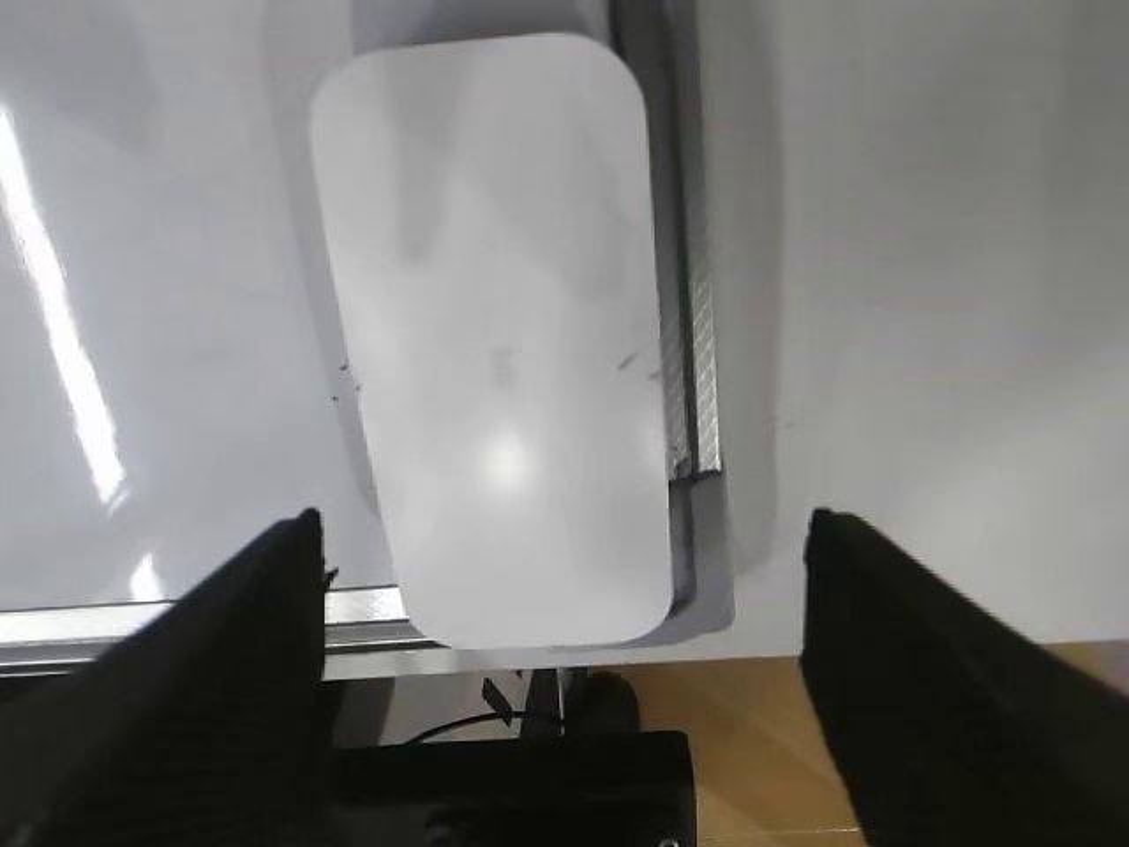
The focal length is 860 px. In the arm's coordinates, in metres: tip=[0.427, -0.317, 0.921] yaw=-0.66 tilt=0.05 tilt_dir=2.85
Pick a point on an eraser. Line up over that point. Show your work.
Eraser: at (496, 337)
Where the gripper would land: (569, 396)
Error right in the picture ≈ -0.014 m
Error up in the picture ≈ 0.012 m
Picture right, in the arm's axes = (cos(yaw), sin(yaw)) = (cos(-0.66), sin(-0.66)) = (0.790, -0.613)
Picture up, in the arm's axes = (-sin(yaw), cos(yaw)) = (0.613, 0.790)
Move = error right × picture right + error up × picture up = -0.014 × (0.790, -0.613) + 0.012 × (0.613, 0.790) = (-0.004, 0.018) m
Goal = tip + move = (0.427, -0.317) + (-0.004, 0.018) = (0.423, -0.299) m
Distance to move = √((-0.004)² + 0.018²) = 0.018 m
Lined up before the move (within 0.02 m)? 0.018 < 0.02, so yes
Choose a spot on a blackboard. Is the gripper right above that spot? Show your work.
Blackboard: at (161, 265)
Where the gripper would land: (569, 396)
Error right in the picture ≈ -0.094 m
Error up in the picture ≈ 0.014 m
Picture right, in the arm's axes = (cos(yaw), sin(yaw)) = (cos(-0.66), sin(-0.66)) = (0.790, -0.613)
Picture up, in the arm's axes = (-sin(yaw), cos(yaw)) = (0.613, 0.790)
Move = error right × picture right + error up × picture up = -0.094 × (0.790, -0.613) + 0.014 × (0.613, 0.790) = (-0.066, 0.069) m
Goal = tip + move = (0.427, -0.317) + (-0.066, 0.069) = (0.361, -0.248) m
Distance to move = √((-0.066)² + 0.069²) = 0.095 m
Lined up (within 0.02 m)? 0.095 ≥ 0.02, so no
